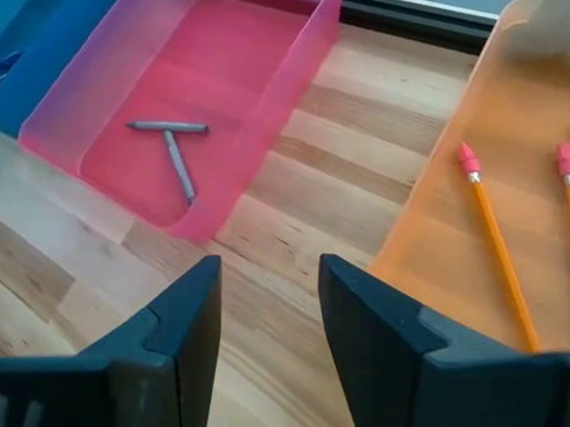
Suppose the red eraser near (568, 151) gets bumped rightward in the photo. Does that move it toward the centre?
no
With the least rotation, the arm should get the red eraser off the edge of the image. Should the camera yaw right or left?
left
